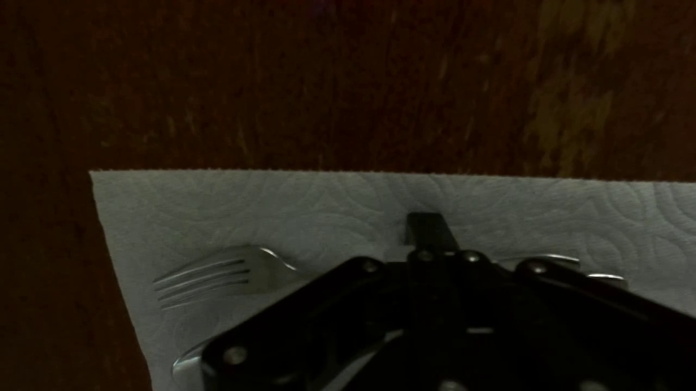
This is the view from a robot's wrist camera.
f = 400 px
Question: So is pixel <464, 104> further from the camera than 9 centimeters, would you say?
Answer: Yep.

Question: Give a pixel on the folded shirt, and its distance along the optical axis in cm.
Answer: No folded shirt in view, so I can't say.

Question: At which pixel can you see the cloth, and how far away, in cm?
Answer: <337, 209>, 16.6 centimeters

